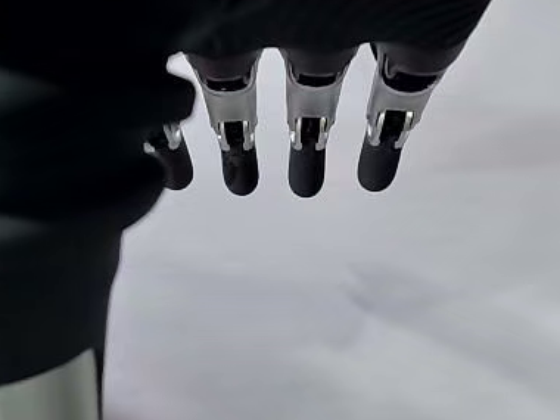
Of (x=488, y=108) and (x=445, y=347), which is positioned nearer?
(x=488, y=108)

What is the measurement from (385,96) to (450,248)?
6.81 inches

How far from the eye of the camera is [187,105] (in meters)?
0.070

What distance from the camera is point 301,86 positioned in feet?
0.456

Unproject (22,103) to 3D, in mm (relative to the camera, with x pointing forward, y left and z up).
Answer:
(48, 26, 10)

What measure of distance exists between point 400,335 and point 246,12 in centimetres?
27.8

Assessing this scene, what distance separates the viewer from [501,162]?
271mm

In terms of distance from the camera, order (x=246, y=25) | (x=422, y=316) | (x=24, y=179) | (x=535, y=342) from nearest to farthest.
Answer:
1. (x=24, y=179)
2. (x=246, y=25)
3. (x=422, y=316)
4. (x=535, y=342)

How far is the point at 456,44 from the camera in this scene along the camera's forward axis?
0.328ft

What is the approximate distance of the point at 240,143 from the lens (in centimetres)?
16.8

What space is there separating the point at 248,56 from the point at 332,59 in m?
0.022

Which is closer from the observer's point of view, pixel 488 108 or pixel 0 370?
pixel 0 370

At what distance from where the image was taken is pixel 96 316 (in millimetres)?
62

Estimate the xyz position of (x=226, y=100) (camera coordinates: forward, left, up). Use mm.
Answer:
(146, 16, 32)

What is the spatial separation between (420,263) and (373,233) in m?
0.043

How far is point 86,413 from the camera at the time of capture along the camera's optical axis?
0.211 ft

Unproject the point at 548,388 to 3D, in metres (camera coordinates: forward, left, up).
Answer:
(0.388, -0.233, -0.154)

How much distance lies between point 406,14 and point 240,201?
0.161 meters

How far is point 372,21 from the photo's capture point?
8.2 centimetres

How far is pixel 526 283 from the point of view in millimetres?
321

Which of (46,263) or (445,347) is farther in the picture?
(445,347)

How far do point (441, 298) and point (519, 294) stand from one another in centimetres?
6.2

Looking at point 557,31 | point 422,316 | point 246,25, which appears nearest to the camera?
point 246,25
